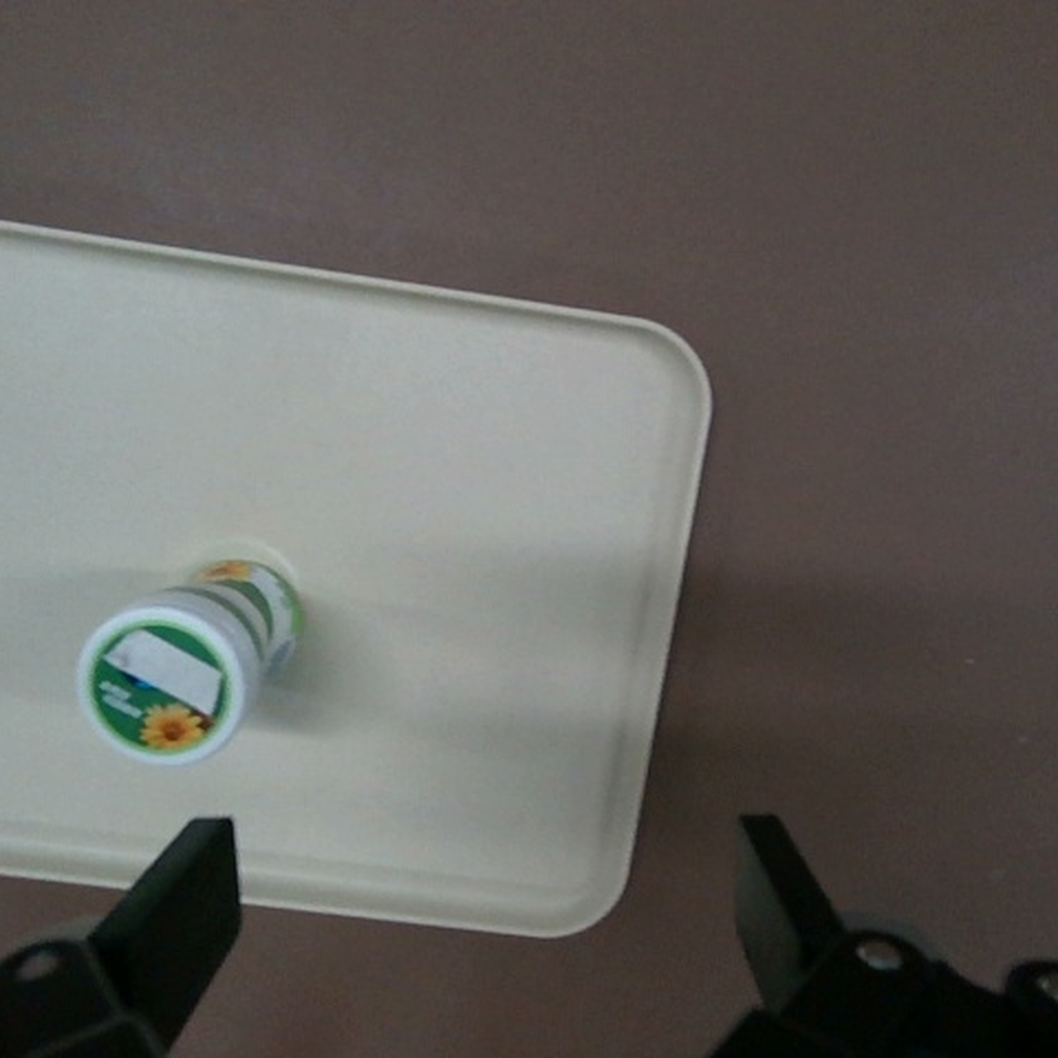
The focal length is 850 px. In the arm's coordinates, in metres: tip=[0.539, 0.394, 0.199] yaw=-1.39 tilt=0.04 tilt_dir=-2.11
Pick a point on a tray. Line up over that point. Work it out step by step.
Tray: at (76, 417)
Spot straight below the gripper: (507, 581)
Gap right in the image ≈ -0.172 m
Gap up in the image ≈ 0.072 m
Image right, in the arm's axes = (cos(yaw), sin(yaw)) = (cos(-1.39), sin(-1.39)) = (0.180, -0.984)
Image up, in the arm's axes = (-sin(yaw), cos(yaw)) = (0.984, 0.180)
Move = gap right · image right + gap up · image up = -0.172 · (0.180, -0.984) + 0.072 · (0.984, 0.180) = (0.040, 0.182) m
Target = tip + move = (0.539, 0.394) + (0.040, 0.182) = (0.579, 0.576) m
Distance to move = √(0.040² + 0.182²) = 0.186 m
Lined up before moving (within 0.02 m)? 0.186 ≥ 0.02, so no
